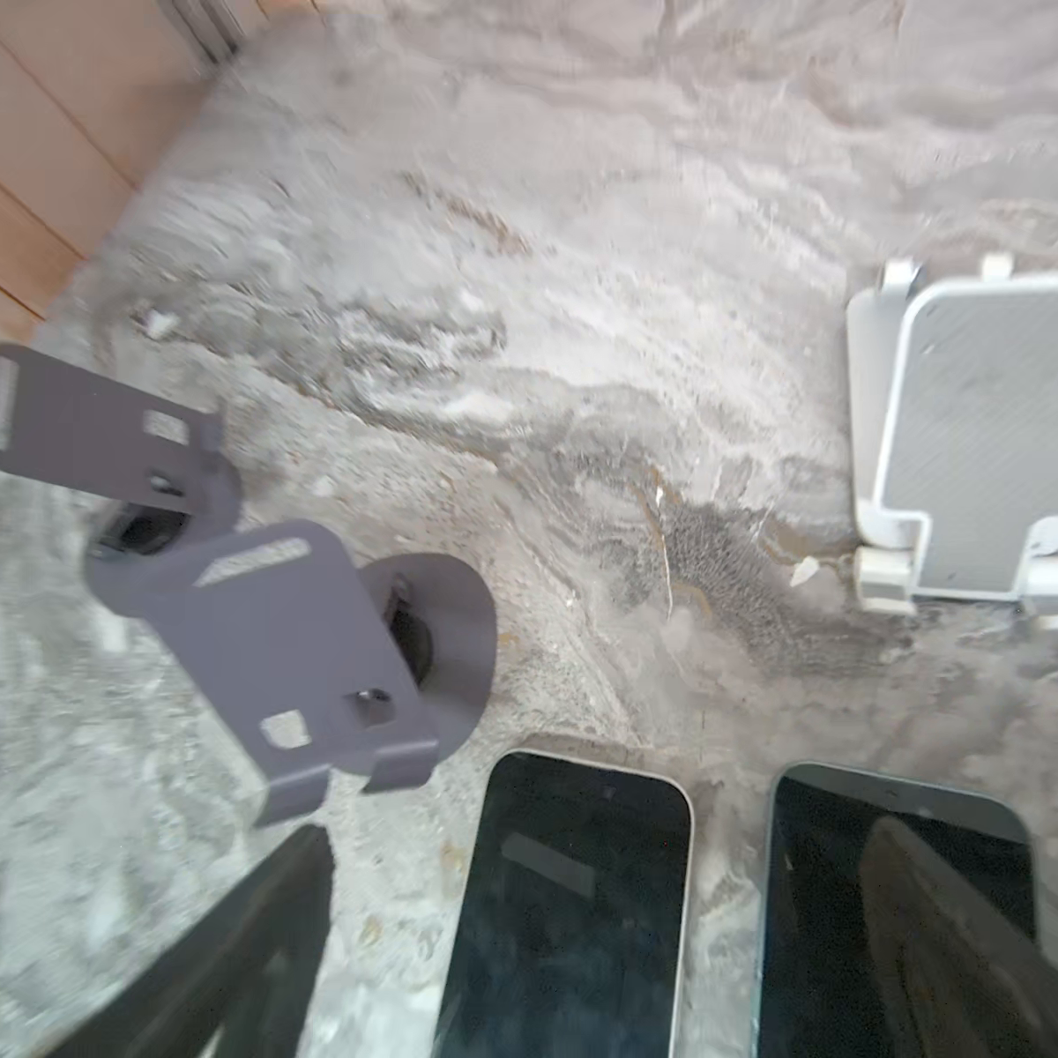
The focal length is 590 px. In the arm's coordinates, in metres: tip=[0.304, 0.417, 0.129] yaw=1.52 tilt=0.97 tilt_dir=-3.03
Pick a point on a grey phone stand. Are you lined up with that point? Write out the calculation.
Grey phone stand: at (340, 663)
Going straight down, the gripper lands at: (668, 848)
Error right in the picture ≈ -0.082 m
Error up in the picture ≈ 0.045 m
Picture right, in the arm's axes = (cos(yaw), sin(yaw)) = (cos(1.52), sin(1.52)) = (0.051, 0.999)
Picture up, in the arm's axes = (-sin(yaw), cos(yaw)) = (-0.999, 0.051)
Move = error right · picture right + error up · picture up = -0.082 · (0.051, 0.999) + 0.045 · (-0.999, 0.051) = (-0.049, -0.080) m
New position = tip + move = (0.304, 0.417) + (-0.049, -0.080) = (0.255, 0.337) m
Distance to move = √((-0.049)² + (-0.080)²) = 0.094 m
Lined up (within 0.02 m)? 0.094 ≥ 0.02, so no
